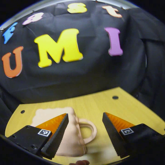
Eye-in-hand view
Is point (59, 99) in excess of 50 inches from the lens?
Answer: no
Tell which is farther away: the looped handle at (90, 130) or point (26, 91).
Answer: point (26, 91)
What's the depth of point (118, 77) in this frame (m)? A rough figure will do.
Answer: 0.60 metres
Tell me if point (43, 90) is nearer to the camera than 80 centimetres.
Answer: yes
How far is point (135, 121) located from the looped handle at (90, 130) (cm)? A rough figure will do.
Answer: 24 centimetres
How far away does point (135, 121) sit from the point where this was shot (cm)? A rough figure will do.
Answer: 25 centimetres
